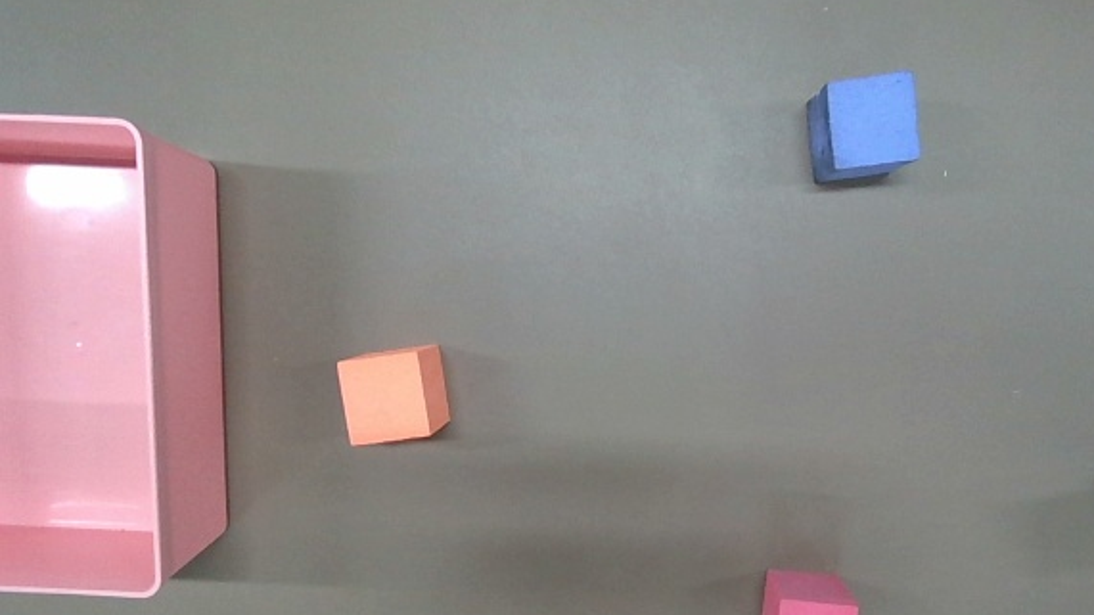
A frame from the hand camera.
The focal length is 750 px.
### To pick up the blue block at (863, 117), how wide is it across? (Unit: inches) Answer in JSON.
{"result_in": 2.8}

